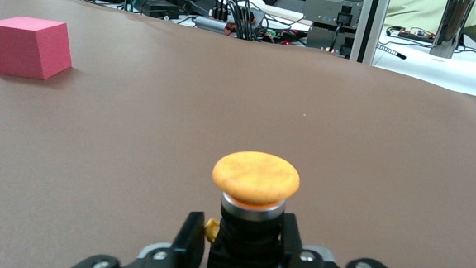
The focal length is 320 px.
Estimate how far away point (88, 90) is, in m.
0.370
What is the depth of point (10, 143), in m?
0.262
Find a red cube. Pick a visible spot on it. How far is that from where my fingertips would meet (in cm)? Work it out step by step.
Where the fingertips would meet: at (241, 243), depth ≈ 16.4 cm
Red cube: at (32, 49), depth ≈ 36.0 cm
Ahead = object depth - fingertip depth = 36.0 - 16.4 = 19.6 cm
Right of the fingertips ≈ -25.0 cm
Down from the fingertips ≈ -14.6 cm
Total distance = √(ahead² + right² + down²) = √(19.6² + (-25.0)² + (-14.6)²) = 35.0 cm
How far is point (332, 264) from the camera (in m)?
0.122
